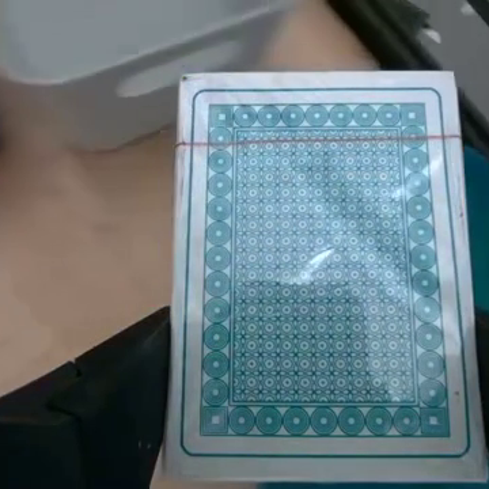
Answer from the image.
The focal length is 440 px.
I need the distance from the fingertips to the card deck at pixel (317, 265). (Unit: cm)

1.9 cm

